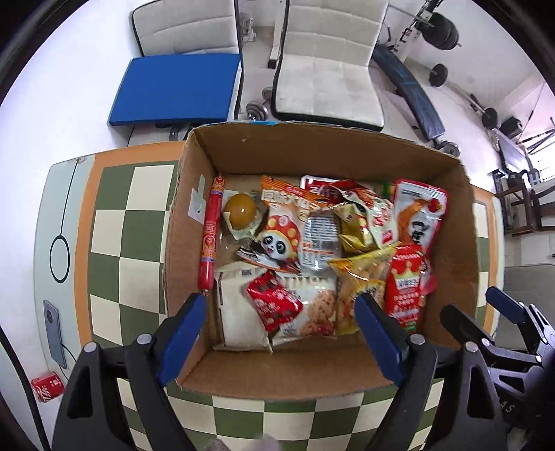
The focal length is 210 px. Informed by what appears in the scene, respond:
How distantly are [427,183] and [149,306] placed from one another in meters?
0.440

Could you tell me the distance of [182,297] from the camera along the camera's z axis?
0.181 metres

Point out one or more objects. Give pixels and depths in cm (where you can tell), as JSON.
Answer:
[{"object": "yellow chip bag", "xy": [361, 278], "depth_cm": 21.4}, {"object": "open cardboard box", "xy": [347, 149], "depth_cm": 21.0}, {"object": "phone", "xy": [54, 330]}, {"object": "red can", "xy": [47, 385]}, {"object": "long red sausage", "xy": [210, 239], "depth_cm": 23.0}, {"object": "panda pack", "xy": [278, 236], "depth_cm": 23.5}]

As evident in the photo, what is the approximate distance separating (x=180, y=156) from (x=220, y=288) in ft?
0.662

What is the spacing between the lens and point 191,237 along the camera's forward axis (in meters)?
0.204

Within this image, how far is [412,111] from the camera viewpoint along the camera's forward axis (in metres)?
1.041

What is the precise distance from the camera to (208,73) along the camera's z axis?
55.6 cm

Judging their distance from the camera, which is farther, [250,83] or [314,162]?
[250,83]

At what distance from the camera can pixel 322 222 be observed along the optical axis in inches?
10.03

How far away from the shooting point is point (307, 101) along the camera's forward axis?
65.7 centimetres

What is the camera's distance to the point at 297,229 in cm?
24.4

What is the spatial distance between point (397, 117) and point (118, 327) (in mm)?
1698

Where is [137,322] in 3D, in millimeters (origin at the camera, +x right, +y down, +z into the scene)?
(-207, 129, 241)

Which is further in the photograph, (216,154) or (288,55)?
(288,55)

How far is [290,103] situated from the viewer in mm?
654

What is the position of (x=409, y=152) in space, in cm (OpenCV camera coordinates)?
(14.9, -9.4, 19.7)

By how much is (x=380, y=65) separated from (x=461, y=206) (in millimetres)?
1524

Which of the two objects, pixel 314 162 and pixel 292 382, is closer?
pixel 292 382
